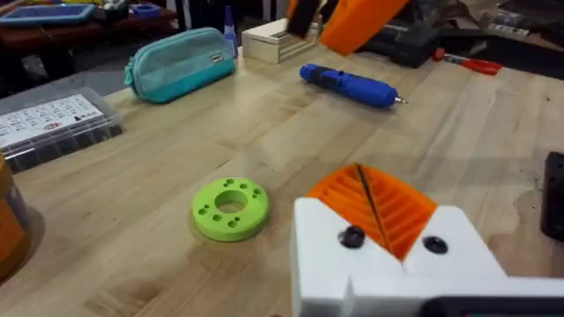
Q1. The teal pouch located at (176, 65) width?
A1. About 106 mm

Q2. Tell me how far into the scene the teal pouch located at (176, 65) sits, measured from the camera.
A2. About 607 mm

